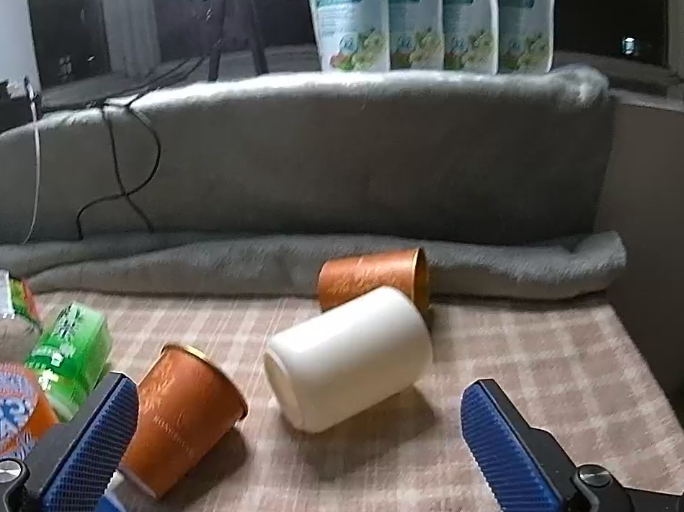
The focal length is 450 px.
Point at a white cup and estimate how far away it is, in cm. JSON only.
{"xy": [359, 353], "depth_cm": 25.9}
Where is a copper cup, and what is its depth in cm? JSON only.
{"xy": [187, 402], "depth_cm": 24.2}
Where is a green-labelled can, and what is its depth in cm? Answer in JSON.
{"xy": [67, 359], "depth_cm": 28.9}
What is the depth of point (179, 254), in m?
0.43
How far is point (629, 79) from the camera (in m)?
0.91
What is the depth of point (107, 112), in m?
0.41
